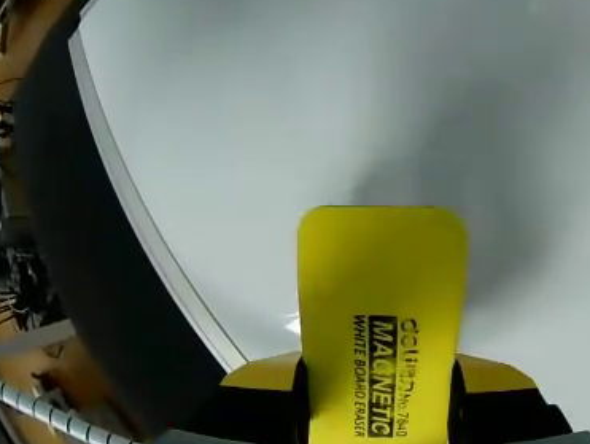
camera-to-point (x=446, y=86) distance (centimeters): 14.3
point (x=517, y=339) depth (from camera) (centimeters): 13.4
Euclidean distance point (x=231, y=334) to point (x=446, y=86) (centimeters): 17.5
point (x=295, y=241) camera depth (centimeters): 16.8
